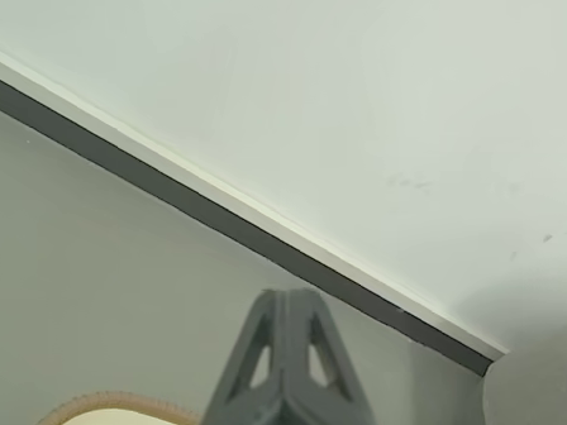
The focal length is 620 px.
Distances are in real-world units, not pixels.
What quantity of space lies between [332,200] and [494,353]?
0.353 meters

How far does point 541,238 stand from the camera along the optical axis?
750 mm

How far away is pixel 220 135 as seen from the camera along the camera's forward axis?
70.2 cm

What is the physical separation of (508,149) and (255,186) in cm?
28.9

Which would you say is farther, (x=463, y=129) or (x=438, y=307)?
(x=438, y=307)

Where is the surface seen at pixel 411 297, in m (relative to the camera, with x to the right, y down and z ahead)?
(0.178, 0.117, 0.832)

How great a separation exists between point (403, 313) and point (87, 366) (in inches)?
17.66

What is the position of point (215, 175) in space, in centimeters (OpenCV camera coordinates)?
(-7.9, -4.4, 73.7)

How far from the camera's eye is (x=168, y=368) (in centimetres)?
62.9

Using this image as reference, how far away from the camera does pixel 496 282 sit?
0.804m

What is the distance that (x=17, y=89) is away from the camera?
2.224 ft

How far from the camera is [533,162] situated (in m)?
0.682

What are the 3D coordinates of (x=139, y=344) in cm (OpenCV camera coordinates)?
(-14.9, 13.7, 62.7)

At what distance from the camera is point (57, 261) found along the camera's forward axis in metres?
0.633

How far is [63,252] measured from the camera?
64.3cm

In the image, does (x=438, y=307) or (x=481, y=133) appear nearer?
(x=481, y=133)

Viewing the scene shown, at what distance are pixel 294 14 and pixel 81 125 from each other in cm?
26.9

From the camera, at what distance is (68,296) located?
61.4 centimetres

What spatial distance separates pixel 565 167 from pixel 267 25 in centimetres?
35.7

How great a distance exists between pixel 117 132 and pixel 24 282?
0.666ft
